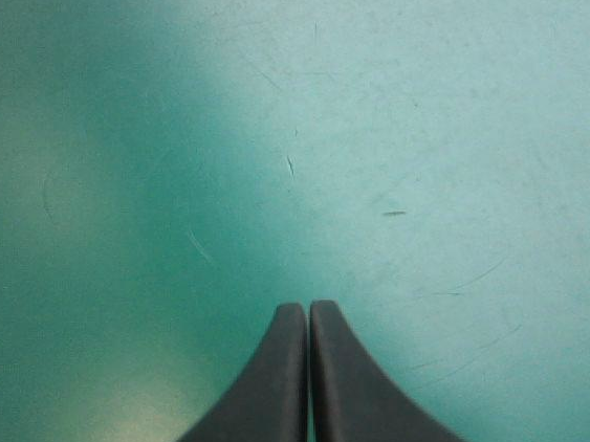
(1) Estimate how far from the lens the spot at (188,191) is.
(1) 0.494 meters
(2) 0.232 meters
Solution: (2)
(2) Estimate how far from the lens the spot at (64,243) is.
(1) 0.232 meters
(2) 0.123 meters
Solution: (1)
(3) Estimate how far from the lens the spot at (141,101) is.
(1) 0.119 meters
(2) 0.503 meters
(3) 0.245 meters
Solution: (3)
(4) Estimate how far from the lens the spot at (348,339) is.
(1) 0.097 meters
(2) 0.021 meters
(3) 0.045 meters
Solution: (1)
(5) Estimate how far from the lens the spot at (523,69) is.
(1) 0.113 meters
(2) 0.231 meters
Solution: (2)
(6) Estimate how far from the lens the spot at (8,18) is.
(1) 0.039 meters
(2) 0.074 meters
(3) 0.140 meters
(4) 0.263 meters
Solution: (4)
